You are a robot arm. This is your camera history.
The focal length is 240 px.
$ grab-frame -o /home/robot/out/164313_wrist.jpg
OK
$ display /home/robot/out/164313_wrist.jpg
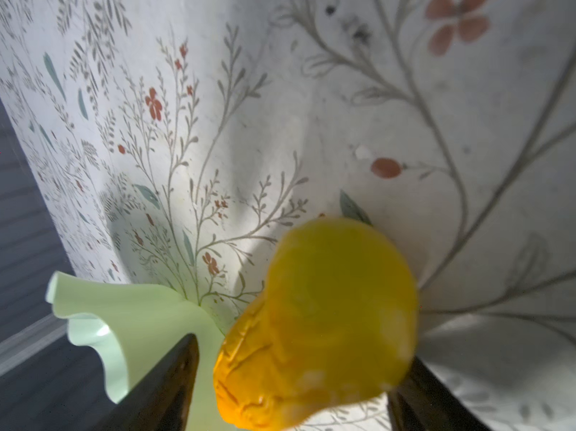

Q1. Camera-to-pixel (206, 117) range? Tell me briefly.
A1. 4.1 in or so.

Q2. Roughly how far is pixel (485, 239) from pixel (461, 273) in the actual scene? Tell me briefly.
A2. I get 0.5 in.

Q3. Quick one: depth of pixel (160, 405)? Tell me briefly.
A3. Somewhere near 2.7 in.

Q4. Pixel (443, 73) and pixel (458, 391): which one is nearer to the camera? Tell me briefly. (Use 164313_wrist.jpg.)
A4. Pixel (443, 73) is nearer.

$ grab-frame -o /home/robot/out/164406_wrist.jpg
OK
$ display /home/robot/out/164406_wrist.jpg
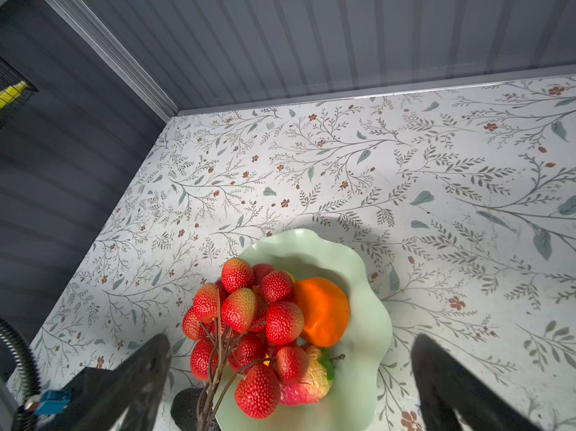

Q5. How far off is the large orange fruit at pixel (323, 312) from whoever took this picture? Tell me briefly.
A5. I'd estimate 10.2 in.

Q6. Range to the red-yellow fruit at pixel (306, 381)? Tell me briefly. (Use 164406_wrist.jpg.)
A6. Looks like 9.9 in.

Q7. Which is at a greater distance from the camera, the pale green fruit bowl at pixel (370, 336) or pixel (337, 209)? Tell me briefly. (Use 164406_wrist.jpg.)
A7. Pixel (337, 209), by depth.

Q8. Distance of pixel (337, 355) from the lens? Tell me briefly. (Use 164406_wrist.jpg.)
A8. I'd say 11.3 in.

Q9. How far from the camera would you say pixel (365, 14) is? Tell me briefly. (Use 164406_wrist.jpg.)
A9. That's 15.5 in.

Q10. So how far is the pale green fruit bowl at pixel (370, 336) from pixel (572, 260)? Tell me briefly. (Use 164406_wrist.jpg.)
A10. Somewhere around 8.9 in.

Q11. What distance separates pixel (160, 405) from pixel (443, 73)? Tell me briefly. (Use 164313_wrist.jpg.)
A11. Looks like 4.1 in.

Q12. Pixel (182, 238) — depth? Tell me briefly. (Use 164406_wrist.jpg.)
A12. 19.7 in.

